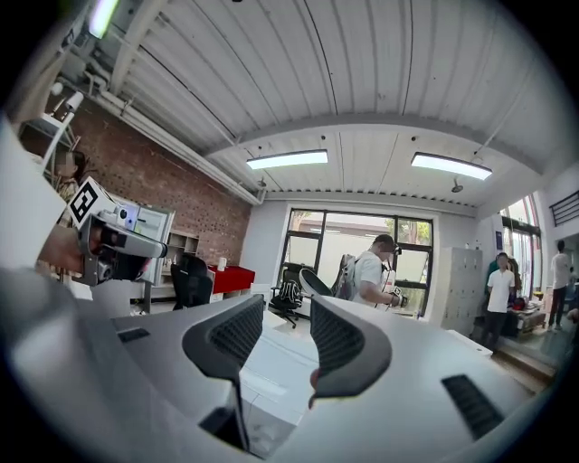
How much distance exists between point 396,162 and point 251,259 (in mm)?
3815

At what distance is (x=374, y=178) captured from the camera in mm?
2210

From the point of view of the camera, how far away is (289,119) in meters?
1.46

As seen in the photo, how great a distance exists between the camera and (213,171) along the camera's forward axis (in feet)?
7.37

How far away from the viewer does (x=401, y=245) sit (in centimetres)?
263.6

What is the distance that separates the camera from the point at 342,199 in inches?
116.21

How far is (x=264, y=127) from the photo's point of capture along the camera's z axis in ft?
5.32

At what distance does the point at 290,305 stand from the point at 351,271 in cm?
170.6

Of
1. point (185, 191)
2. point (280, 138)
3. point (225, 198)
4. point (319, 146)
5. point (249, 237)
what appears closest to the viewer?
point (280, 138)

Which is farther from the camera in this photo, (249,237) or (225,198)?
(249,237)

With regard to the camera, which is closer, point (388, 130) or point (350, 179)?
point (388, 130)

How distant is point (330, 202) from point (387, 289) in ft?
7.28

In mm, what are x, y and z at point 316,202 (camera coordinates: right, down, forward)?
(656, -684, 3291)

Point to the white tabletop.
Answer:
(271, 363)

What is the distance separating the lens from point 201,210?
2.51 m

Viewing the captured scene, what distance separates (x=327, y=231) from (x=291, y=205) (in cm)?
116.5

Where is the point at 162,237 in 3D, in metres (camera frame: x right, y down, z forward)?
(-1.366, 0.081, 1.157)

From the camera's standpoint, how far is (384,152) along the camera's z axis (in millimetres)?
1565
